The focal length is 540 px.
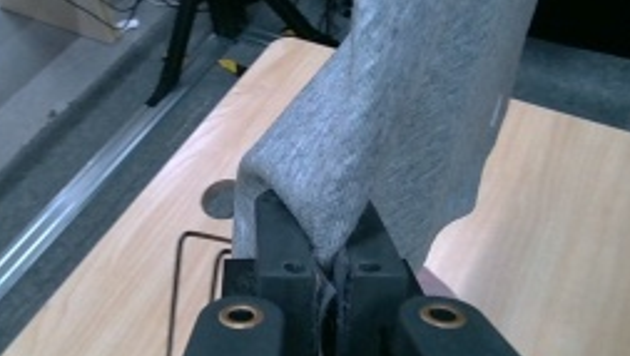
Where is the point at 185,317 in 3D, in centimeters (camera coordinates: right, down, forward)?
(-11.4, 12.3, 46.1)

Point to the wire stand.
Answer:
(175, 295)

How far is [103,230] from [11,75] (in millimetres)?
707

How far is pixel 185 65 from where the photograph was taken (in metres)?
1.577

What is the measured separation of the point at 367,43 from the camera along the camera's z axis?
0.292 ft

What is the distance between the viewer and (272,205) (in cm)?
10.7

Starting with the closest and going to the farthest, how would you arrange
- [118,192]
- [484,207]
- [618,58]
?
[484,207] < [118,192] < [618,58]

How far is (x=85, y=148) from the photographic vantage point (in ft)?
4.528

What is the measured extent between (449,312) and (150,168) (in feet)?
4.399

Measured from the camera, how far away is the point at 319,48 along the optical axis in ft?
2.203

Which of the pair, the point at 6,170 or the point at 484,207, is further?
the point at 6,170

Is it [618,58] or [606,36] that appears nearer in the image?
[606,36]

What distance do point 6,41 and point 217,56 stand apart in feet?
2.390

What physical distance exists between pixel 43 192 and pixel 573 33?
4.547 ft

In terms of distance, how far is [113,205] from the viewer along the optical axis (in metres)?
1.270

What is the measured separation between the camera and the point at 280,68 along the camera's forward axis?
653mm

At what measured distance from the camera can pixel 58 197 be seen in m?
1.280

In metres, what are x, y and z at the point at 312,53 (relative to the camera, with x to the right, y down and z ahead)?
(-0.005, -0.151, 0.667)
